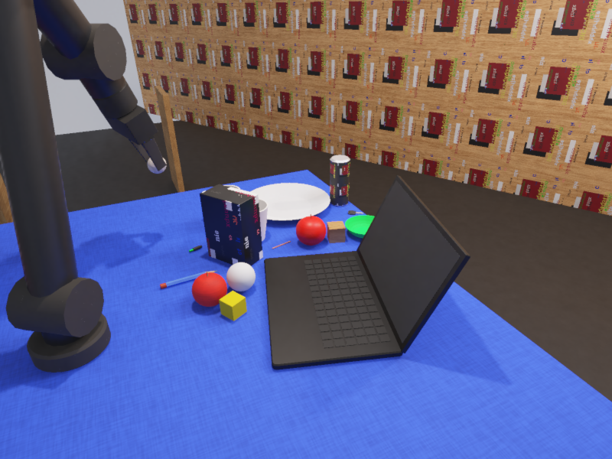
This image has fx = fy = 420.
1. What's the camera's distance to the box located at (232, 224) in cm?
The depth is 86.8 centimeters.
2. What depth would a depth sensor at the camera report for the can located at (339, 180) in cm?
Estimated at 113.2 centimeters.
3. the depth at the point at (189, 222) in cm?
I'd estimate 110.3 centimeters.
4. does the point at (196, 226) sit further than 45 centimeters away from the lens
Yes
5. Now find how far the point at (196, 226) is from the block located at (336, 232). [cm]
They're about 36.8 centimeters apart.
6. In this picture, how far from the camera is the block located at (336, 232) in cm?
Depth: 98.6 centimeters.
